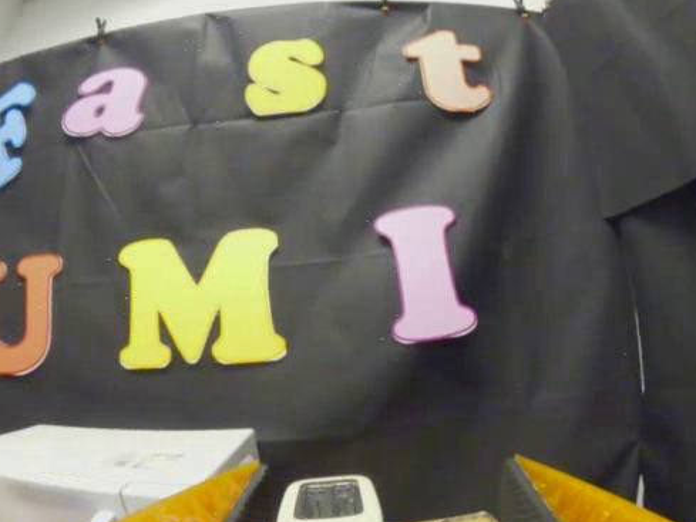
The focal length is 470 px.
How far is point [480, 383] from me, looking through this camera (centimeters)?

Approximately 86.3 cm.

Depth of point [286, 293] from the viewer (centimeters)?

That's 91.8 cm.

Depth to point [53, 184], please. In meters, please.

I'd say 0.937 m.

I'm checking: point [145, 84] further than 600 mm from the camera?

Yep.

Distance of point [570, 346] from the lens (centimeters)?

It's about 85.8 cm away.

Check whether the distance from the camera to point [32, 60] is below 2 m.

Yep.

